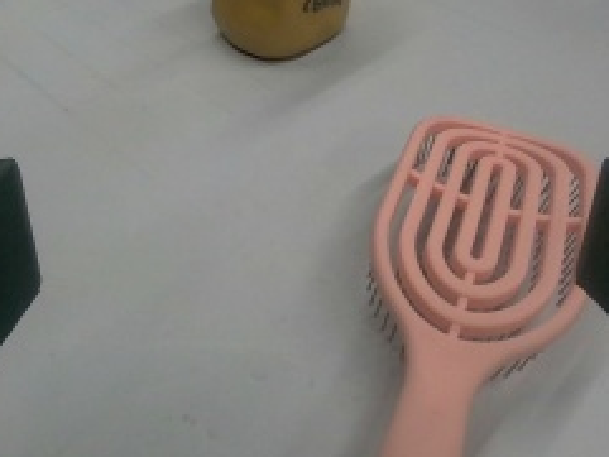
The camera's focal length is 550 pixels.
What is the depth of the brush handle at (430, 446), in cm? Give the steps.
Actual span ≈ 2.1 cm
Endpoints: (384, 437), (461, 452)
Span in the image = √((461 − 384)² + (452 − 437)²) = 78 px
Depth = focal length × actual span / span in the image = 550 × 2.1 / 78 = 14.8 cm
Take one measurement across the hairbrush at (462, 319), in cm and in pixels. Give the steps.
Actual span ≈ 5.5 cm
Endpoints: (383, 313), (565, 329)
Span in the image = √((565 − 383)² + (329 − 313)²) = 183 px
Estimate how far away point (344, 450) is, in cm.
17.3
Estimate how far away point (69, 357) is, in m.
0.19
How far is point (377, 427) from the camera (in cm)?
17.7
